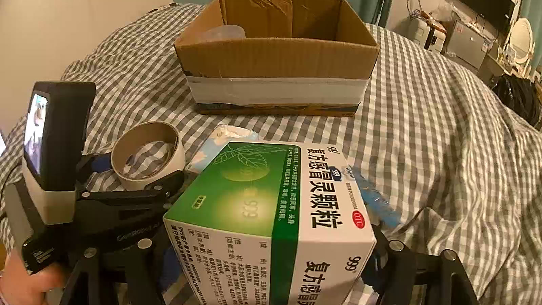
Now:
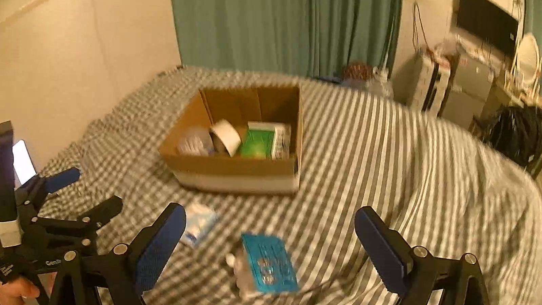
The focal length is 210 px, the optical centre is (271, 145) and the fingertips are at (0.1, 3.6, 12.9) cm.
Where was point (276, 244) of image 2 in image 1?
[355, 170]
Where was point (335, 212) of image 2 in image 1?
[403, 132]
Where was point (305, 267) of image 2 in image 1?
[396, 196]
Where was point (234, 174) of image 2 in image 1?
[285, 76]
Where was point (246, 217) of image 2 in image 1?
[302, 139]
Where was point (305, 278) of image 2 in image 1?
[400, 210]
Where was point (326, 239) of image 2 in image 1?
[406, 162]
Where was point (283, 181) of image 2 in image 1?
[353, 87]
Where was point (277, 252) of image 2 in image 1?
[359, 179]
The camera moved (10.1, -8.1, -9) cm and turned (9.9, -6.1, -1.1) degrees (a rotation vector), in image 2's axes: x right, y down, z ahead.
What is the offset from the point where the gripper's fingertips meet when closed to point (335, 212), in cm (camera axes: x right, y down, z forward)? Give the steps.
In image 1: (403, 132)
Lens distortion: too large to triangulate
Depth by eye ≈ 31.1 cm
Right of the camera ≈ 10.2 cm
Down from the camera ≈ 10.6 cm
Offset = (right, down, depth) - fingertips = (10.2, 10.6, 31.1) - (0.1, 3.6, 12.9) = (10.1, 7.0, 18.2) cm
If I closed now, would that point be between the fingertips? no
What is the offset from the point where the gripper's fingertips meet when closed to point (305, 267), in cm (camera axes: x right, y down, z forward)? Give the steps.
In image 1: (396, 196)
Lens distortion: too large to triangulate
Depth by eye ≈ 25.2 cm
Right of the camera ≈ 4.7 cm
Down from the camera ≈ 16.9 cm
Offset = (right, down, depth) - fingertips = (4.7, 16.9, 25.2) - (0.1, 3.6, 12.9) = (4.6, 13.3, 12.3) cm
If I closed now, would that point be between the fingertips? no
